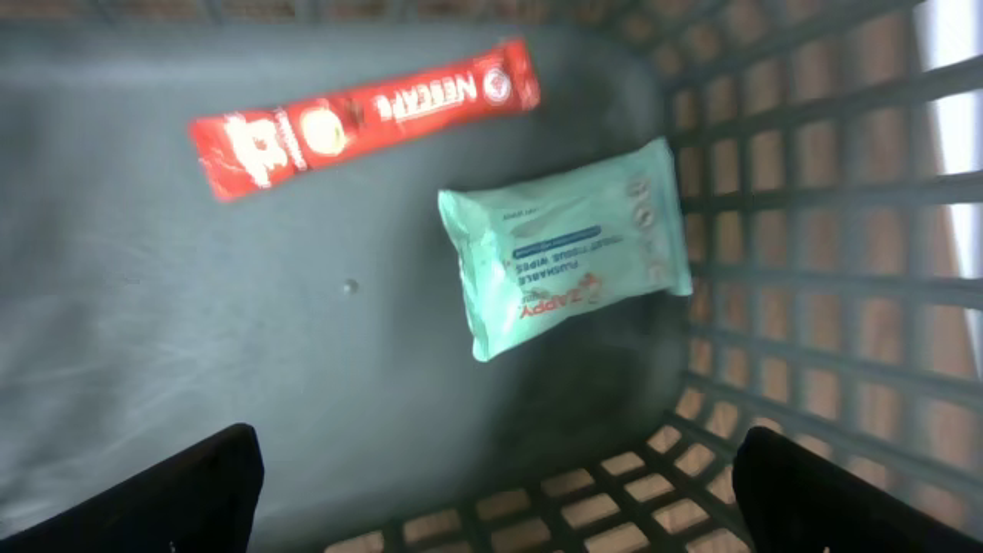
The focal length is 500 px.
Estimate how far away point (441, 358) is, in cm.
25.1
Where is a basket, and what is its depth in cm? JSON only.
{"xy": [814, 309], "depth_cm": 22.1}
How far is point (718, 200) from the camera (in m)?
0.259
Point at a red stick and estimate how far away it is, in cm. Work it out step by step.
Location: (366, 120)
Opposite edges: (200, 162), (537, 78)
Apparent size = sqrt((537 - 200)^2 + (162 - 78)^2) = 347 px
Physical size ≈ 16.0 cm
Distance from the camera = focal length * physical size / apparent size = 500 * 16.0 / 347 = 23.1 cm
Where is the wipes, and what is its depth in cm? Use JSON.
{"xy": [567, 248], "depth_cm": 24.5}
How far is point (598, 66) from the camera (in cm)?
26.3
